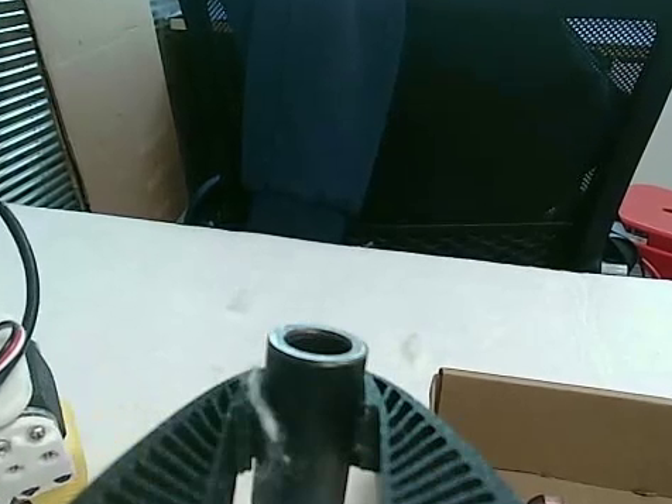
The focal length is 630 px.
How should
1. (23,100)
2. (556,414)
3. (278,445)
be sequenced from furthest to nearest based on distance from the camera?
(23,100) > (556,414) > (278,445)

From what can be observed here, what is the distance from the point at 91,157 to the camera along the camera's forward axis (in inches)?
53.07

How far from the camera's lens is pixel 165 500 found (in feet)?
0.32

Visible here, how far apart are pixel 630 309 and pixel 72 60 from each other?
1.16 m

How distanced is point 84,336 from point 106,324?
17mm

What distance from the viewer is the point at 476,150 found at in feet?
2.15

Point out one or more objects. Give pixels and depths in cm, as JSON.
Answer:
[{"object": "upright sleeve", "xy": [315, 362], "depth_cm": 12.1}]

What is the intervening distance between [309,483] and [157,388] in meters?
0.23

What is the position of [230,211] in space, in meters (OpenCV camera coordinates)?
(-0.124, -0.048, 0.750)

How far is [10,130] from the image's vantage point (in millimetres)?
1109

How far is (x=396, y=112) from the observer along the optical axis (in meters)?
0.60

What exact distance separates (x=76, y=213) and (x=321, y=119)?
222 mm

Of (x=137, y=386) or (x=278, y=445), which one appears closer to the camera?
(x=278, y=445)

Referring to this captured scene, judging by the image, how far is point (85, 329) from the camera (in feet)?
1.27

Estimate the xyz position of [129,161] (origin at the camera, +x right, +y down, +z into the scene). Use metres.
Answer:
(-0.489, -0.213, 1.518)

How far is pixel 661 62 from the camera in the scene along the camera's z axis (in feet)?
1.91

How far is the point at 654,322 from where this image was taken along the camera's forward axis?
420 mm
